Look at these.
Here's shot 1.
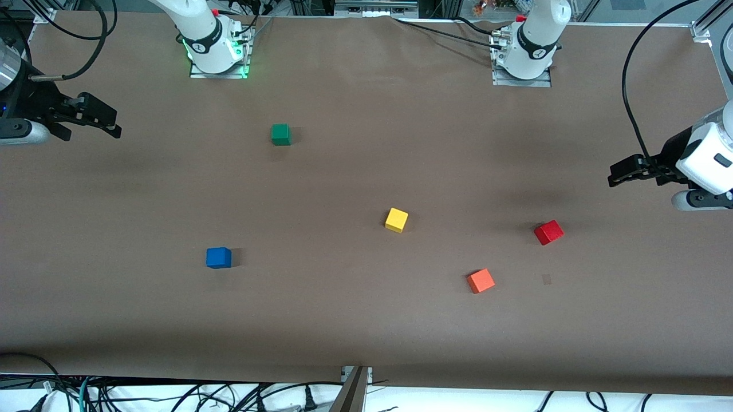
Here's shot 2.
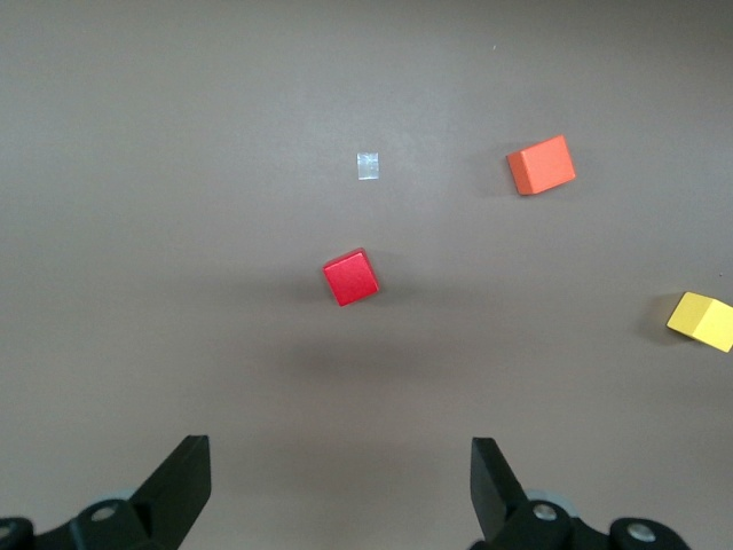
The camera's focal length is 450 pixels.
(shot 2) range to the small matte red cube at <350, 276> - 50 centimetres
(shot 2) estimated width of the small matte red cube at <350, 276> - 5 centimetres
